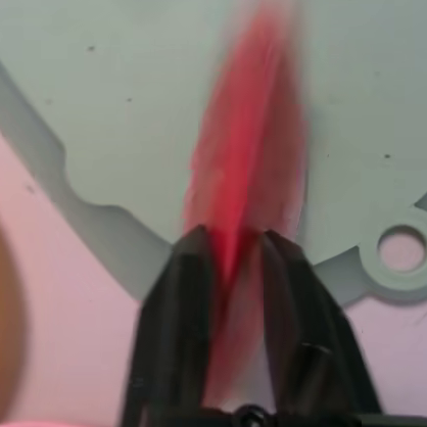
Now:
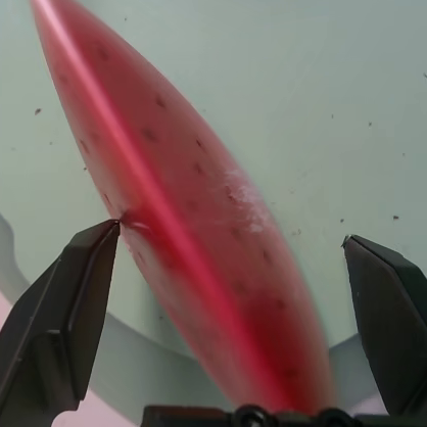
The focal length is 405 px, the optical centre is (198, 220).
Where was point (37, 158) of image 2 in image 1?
[91, 91]
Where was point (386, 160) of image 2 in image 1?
[384, 107]
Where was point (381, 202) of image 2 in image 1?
[377, 142]
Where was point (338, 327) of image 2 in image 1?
[332, 244]
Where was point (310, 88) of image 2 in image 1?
[326, 43]
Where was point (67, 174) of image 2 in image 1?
[116, 105]
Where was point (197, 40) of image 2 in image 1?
out of view
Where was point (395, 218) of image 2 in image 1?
[388, 155]
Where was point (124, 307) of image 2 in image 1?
[154, 221]
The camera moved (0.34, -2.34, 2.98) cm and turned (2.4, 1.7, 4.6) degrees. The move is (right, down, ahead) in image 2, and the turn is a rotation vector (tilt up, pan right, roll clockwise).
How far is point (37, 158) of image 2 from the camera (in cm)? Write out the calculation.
Match in image 1: (91, 91)
Lens distortion: small
Corrected for the turn = (91, 91) rotated by (-2.4, -1.7, -4.6) degrees = (70, 118)
Parallax in y = 118 - 158 = -40 px
Pixels from centre = 118 - 220 = -102 px
Depth = (focal length * move down - pixels from centre * move ahead) / parallax = (405 * (-2.34) - (-102) * 2.98) / (-40) = (-947.7 - (-303.96)) / (-40) = -643.74 / (-40) = 16.1 cm
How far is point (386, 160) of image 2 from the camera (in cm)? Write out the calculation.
Match in image 1: (384, 107)
Lens distortion: small
Corrected for the turn = (384, 107) rotated by (-2.4, -1.7, -4.6) degrees = (359, 113)
Parallax in y = 113 - 160 = -47 px
Pixels from centre = 113 - 220 = -107 px
Depth = (focal length * move down - pixels from centre * move ahead) / parallax = (405 * (-2.34) - (-107) * 2.98) / (-47) = (-947.7 - (-318.86)) / (-47) = -628.84 / (-47) = 13.4 cm
